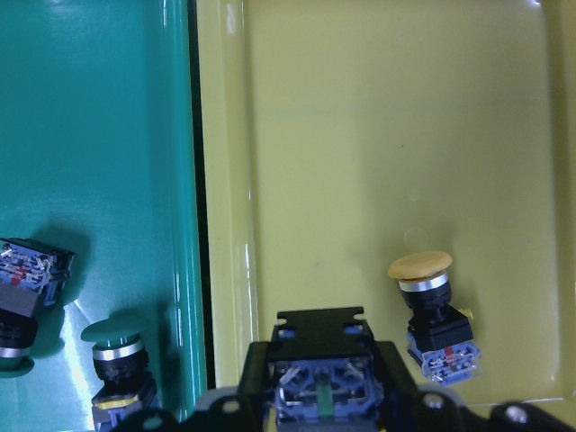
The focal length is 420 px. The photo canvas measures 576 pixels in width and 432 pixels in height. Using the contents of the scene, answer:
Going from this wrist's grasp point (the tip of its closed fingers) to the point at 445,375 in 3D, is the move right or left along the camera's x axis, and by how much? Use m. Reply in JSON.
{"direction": "right", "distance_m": 0.081}

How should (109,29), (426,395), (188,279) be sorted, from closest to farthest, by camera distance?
(426,395) < (188,279) < (109,29)

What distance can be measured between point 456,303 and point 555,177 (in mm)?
107

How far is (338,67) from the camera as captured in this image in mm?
275

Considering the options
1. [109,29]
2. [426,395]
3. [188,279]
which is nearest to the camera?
[426,395]

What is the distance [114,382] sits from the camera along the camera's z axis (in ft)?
0.792

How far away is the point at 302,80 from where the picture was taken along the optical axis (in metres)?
0.274

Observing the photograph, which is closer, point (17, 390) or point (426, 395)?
point (426, 395)

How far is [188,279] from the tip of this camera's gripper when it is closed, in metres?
0.116

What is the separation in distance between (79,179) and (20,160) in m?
0.040

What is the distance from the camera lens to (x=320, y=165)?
27.5 cm

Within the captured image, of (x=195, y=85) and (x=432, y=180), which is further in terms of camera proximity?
(x=432, y=180)

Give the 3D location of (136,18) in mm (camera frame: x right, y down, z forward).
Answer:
(-99, -128, 270)

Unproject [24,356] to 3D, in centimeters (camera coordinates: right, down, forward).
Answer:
(-16.2, 8.6, 25.4)

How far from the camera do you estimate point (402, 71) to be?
276 mm

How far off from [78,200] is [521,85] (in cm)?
30.1

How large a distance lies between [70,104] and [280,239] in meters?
0.161

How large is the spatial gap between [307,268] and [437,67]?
15.8 cm

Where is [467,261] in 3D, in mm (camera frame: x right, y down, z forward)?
(118, 30, 278)

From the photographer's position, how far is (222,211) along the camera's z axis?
0.244m

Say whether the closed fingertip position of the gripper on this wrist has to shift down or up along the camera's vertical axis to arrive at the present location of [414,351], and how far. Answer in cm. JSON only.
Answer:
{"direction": "down", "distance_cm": 2.8}

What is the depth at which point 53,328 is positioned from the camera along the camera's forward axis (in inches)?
10.67

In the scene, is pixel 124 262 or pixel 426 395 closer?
pixel 426 395

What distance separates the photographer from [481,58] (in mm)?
277

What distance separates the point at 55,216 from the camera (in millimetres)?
270

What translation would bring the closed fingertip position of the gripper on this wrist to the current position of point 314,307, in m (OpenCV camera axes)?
(0.004, 0.002, 0.116)

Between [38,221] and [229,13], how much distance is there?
0.180m
